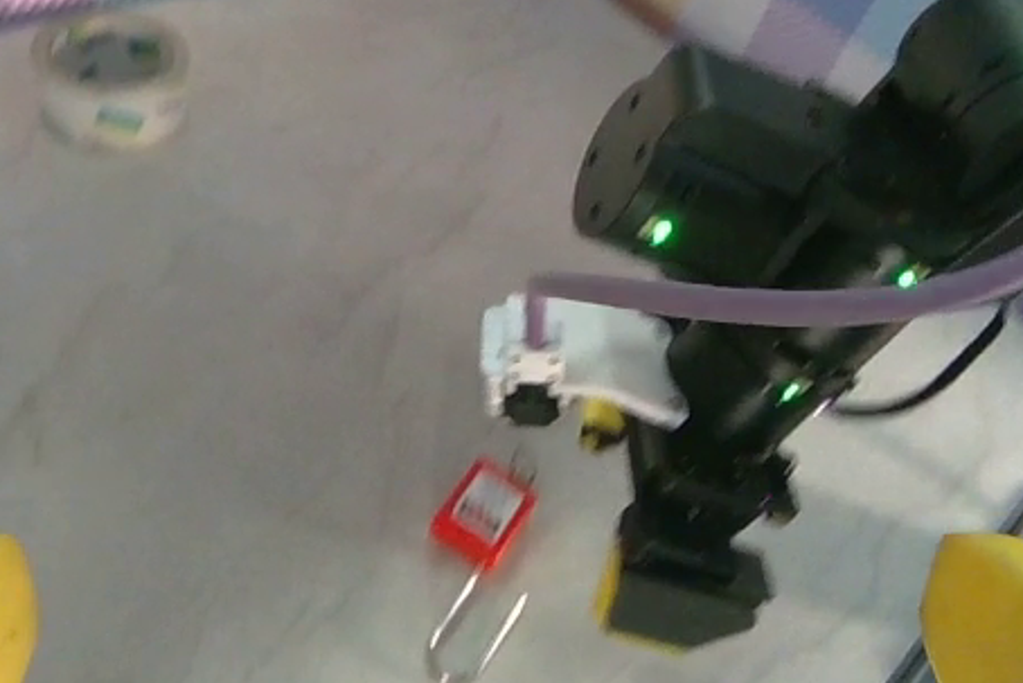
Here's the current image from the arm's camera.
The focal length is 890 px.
Going straight from the tape roll at 111,66 to the tiny label at 487,506 covers 0.412 m.
The physical width of the tape roll comes out to 0.089 m.
Judging by eye, the tape roll is 0.631 m from the camera.
